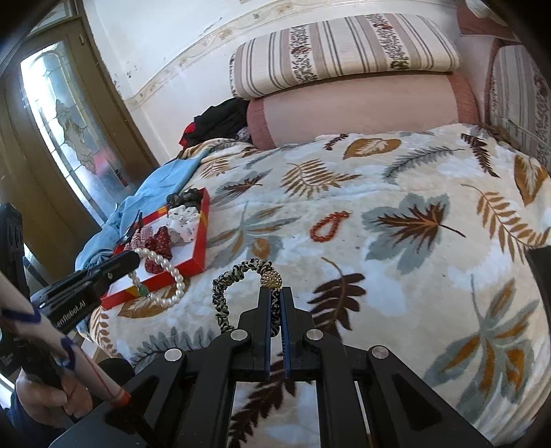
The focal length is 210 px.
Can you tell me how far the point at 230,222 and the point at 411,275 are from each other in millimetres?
304

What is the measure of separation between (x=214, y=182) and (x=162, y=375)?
569 millimetres

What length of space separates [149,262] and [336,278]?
30.4cm

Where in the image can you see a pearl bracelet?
(165, 272)

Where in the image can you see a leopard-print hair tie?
(227,286)

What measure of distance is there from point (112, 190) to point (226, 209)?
105.0 centimetres

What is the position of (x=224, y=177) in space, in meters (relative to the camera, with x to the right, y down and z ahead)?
(-0.133, -0.166, 0.561)

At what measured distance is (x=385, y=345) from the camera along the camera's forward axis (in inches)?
5.85

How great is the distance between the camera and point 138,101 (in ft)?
3.199

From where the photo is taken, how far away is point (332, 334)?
17.8cm

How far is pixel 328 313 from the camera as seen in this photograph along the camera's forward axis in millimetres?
196

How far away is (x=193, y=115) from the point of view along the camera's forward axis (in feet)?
3.232

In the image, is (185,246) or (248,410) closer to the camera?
(248,410)

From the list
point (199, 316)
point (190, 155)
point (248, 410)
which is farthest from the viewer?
point (190, 155)

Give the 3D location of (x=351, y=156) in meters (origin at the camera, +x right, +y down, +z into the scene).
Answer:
(0.169, -0.172, 0.404)

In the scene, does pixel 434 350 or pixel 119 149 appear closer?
pixel 434 350

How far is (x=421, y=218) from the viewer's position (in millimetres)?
234

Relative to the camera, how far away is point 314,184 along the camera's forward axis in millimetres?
381

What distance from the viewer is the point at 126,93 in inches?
35.04
